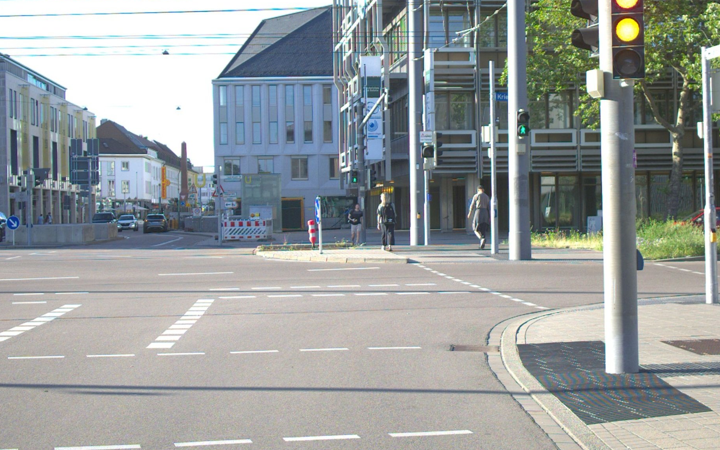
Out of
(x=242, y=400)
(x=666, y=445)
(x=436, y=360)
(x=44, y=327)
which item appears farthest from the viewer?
(x=44, y=327)

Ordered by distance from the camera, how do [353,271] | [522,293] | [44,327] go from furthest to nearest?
[353,271] → [522,293] → [44,327]

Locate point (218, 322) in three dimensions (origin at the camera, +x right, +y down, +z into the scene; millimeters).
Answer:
(-1736, 1192, 16507)

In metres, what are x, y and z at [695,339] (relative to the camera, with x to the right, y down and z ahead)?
(3.53, 1.20, 14.14)

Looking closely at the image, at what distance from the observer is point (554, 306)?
19115 mm

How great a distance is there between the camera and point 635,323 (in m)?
15.7

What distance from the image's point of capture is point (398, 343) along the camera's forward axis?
14.1m

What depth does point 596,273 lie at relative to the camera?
25.6 meters

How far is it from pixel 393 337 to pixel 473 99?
192 ft

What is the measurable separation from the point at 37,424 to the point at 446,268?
1819 centimetres

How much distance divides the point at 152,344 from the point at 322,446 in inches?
239

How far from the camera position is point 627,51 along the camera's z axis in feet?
191

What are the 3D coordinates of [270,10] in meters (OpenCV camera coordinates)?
(-2.48, -5.91, 37.27)

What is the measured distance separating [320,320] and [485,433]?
8.17m

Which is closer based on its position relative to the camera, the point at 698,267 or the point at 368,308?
the point at 368,308

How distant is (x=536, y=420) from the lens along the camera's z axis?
9.24 metres

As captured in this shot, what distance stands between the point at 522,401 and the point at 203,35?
82.1 feet

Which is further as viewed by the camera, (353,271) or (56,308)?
(353,271)

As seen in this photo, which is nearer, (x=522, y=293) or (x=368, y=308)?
(x=368, y=308)

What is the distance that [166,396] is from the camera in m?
10.4

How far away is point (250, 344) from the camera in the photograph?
14.0m

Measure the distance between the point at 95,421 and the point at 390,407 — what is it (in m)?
2.16

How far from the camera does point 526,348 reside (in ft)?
44.9
